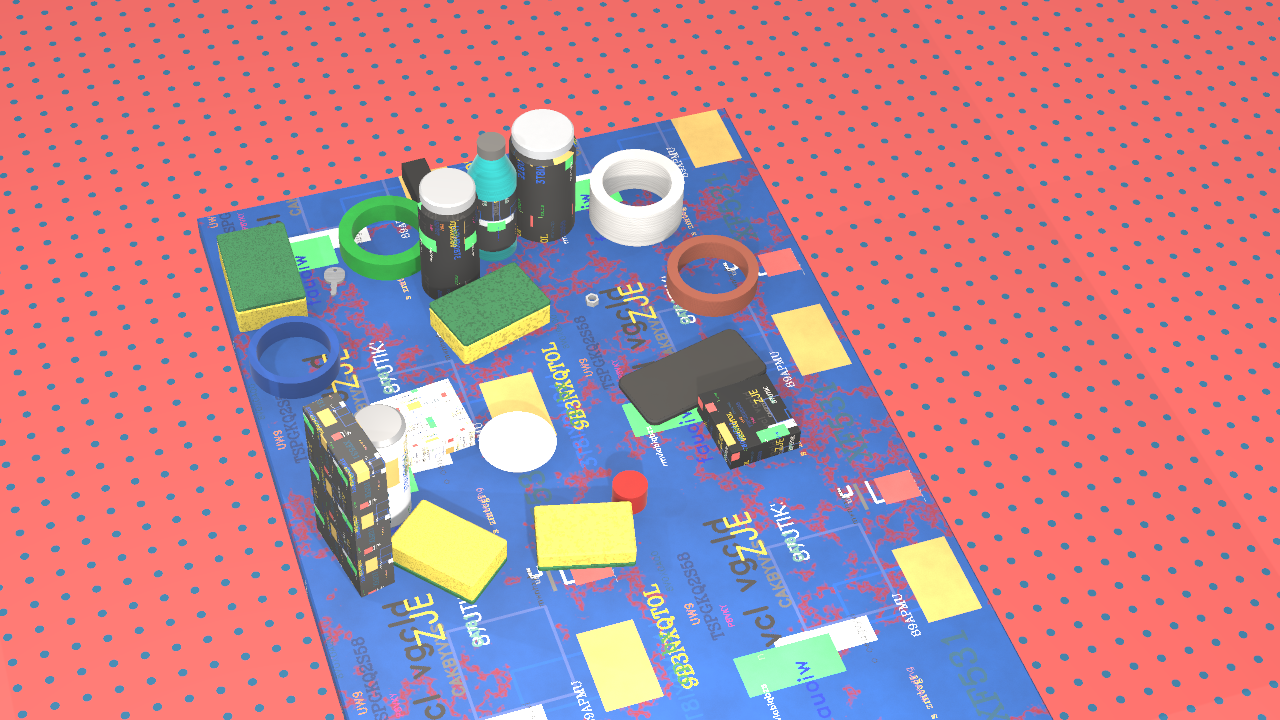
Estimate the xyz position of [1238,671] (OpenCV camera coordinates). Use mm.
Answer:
(758, 394, 2800)

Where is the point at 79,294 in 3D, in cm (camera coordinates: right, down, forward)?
(-79.8, -9.3, 314.7)

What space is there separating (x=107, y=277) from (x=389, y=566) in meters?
1.246

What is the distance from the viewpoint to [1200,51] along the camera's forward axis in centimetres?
358.5

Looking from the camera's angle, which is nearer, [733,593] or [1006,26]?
[733,593]

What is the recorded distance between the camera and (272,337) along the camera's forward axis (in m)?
2.295

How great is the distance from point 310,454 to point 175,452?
96.8 cm

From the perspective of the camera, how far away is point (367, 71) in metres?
3.479

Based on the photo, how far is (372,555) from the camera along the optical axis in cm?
205.9

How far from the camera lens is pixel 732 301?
2.338 m

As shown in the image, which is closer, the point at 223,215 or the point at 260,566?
the point at 223,215

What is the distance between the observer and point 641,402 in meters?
2.258

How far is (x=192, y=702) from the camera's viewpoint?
8.901 ft

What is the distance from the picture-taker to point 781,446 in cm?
222.1

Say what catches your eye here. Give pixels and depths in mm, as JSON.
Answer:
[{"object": "sponge", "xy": [489, 312], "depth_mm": 2296}, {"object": "bottle", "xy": [495, 197], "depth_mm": 2319}]

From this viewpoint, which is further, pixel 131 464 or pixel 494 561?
pixel 131 464

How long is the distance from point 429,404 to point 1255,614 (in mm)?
1226

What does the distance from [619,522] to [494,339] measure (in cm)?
27.1
